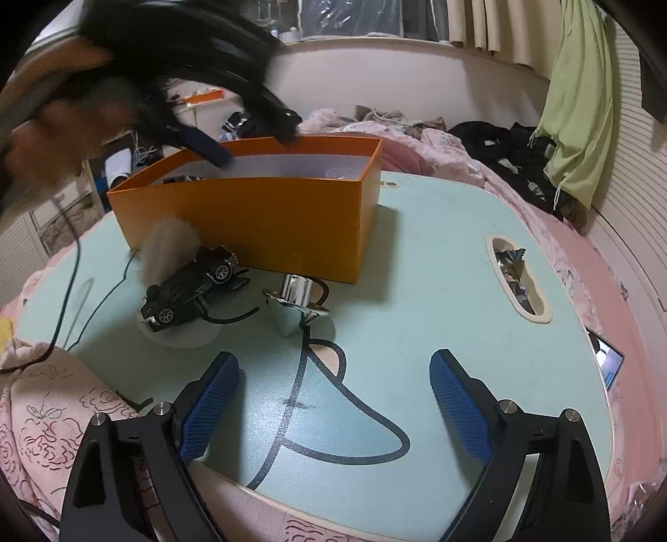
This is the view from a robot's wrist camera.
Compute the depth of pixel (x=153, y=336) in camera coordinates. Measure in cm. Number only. 13.4
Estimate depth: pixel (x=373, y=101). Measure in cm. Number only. 108.2
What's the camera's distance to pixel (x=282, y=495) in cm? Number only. 7.6
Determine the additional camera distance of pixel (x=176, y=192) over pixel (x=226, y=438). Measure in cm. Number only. 5.3
